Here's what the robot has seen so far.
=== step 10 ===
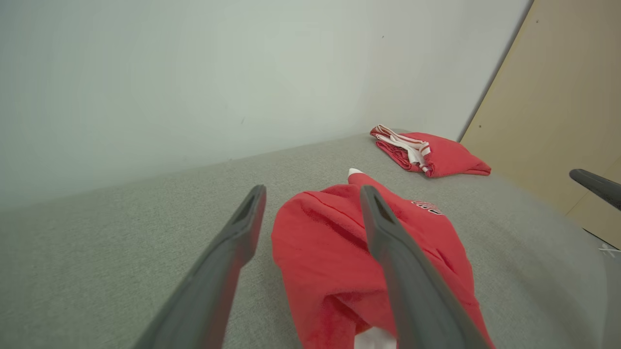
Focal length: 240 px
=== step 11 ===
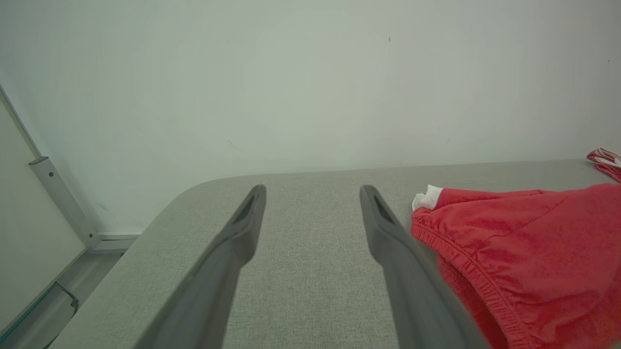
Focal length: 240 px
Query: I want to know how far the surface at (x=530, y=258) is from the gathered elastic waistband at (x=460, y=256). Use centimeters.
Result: 5.5
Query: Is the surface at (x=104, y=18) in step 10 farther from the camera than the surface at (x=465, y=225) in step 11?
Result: yes
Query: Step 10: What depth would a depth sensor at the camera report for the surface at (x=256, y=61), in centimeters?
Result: 44.5
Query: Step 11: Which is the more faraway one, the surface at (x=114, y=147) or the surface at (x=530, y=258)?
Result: surface at (x=114, y=147)
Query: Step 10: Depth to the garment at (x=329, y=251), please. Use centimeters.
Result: 16.2
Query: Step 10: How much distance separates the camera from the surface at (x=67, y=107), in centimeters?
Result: 31.8
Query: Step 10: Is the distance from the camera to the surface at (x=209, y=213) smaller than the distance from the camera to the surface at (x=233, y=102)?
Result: yes
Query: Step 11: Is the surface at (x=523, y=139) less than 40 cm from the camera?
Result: no
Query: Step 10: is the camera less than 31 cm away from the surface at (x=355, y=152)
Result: no
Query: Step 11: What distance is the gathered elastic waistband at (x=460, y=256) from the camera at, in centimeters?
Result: 21.4
